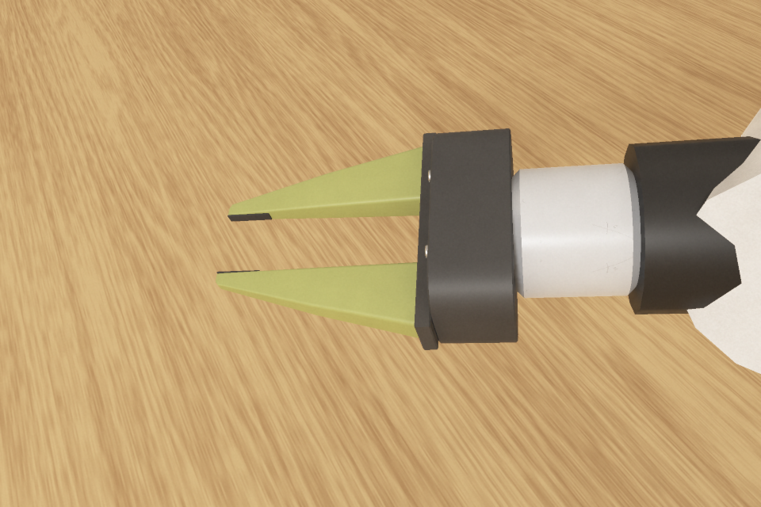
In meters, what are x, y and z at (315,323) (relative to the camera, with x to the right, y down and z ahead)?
(-0.045, 0.048, 0.497)

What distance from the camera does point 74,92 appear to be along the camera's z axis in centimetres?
75.8

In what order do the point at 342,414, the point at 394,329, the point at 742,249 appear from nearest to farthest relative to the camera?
the point at 742,249, the point at 394,329, the point at 342,414

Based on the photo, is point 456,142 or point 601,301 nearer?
point 456,142

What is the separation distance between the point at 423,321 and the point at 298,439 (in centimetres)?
18.6

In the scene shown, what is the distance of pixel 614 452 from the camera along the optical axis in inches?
16.51

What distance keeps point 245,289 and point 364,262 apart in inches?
10.05

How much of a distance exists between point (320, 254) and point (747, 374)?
1.004 ft

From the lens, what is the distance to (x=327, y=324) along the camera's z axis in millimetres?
496

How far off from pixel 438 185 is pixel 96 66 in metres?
0.655

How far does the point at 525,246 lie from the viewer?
0.867 feet

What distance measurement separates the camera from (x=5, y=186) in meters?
0.618

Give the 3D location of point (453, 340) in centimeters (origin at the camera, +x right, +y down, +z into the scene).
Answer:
(2.8, 3.4, 28.3)

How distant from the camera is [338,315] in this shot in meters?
0.287

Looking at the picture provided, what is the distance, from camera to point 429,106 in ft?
2.470

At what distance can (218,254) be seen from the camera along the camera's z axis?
0.553m

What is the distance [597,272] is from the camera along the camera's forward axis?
0.264 m

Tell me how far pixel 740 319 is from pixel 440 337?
107mm

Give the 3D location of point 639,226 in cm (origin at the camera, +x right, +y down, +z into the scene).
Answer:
(9.2, -1.0, 25.8)

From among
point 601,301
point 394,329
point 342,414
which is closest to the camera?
point 394,329

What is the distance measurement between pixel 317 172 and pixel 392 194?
355 millimetres

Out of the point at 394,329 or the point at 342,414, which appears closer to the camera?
the point at 394,329
